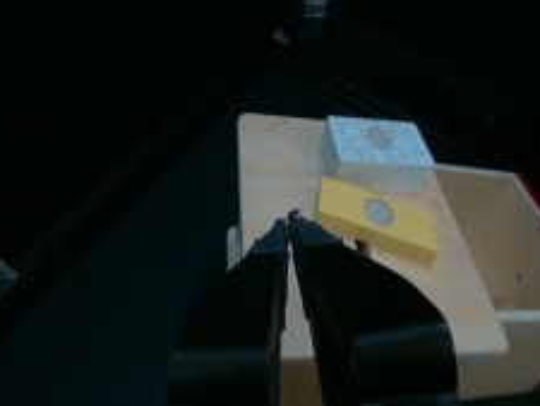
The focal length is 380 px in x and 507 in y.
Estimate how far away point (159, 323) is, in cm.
28.2
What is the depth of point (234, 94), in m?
0.467
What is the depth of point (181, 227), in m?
0.336
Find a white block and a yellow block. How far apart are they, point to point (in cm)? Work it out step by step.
White block: at (370, 154), depth ≈ 24.3 cm
Yellow block: at (346, 210), depth ≈ 22.4 cm
Difference across the image ≈ 3.1 cm
Depth difference = 24.3 - 22.4 = 1.9 cm
Distance = √(difference across the image² + depth difference²) = √(3.1² + 1.9²) = 3.6 cm
